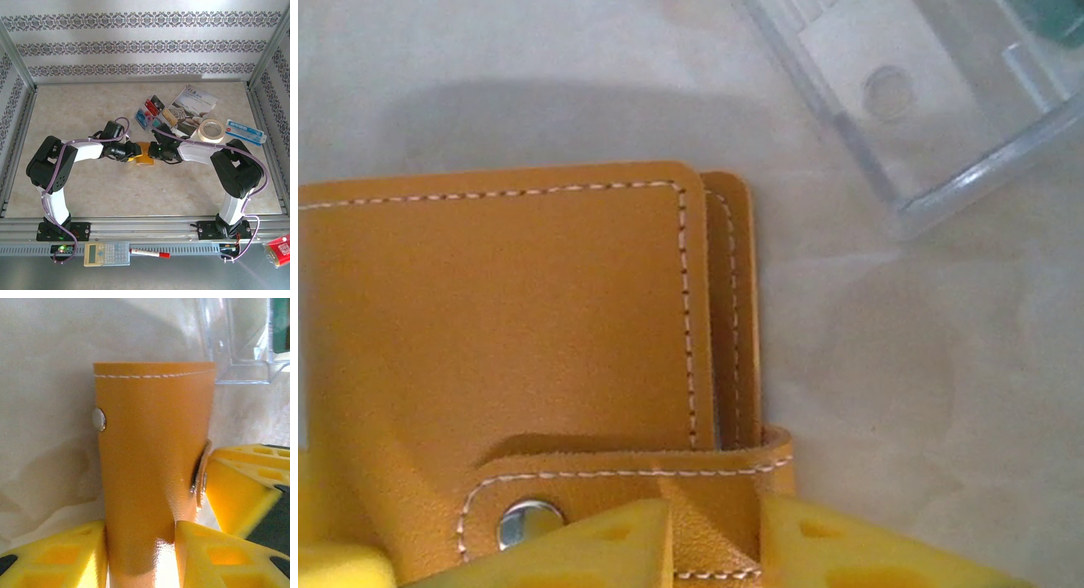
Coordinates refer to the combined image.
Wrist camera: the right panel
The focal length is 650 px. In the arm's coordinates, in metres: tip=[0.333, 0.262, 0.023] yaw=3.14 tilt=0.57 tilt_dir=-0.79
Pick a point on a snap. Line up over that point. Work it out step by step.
Snap: at (531, 522)
Spot straight below the gripper: (717, 528)
Gap right in the image ≈ -0.023 m
Gap up in the image ≈ 0.003 m
Image right, in the arm's axes = (cos(yaw), sin(yaw)) = (cos(3.14), sin(3.14)) = (-1.000, 0.002)
Image up, in the arm's axes = (-sin(yaw), cos(yaw)) = (-0.002, -1.000)
Move = gap right × image right + gap up × image up = -0.023 × (-1.000, 0.002) + 0.003 × (-0.002, -1.000) = (0.023, -0.003) m
Goal = tip + move = (0.333, 0.262) + (0.023, -0.003) = (0.356, 0.259) m
Length of the move = √(0.023² + (-0.003)²) = 0.023 m
Lined up already (within 0.02 m)? 0.023 ≥ 0.02, so no
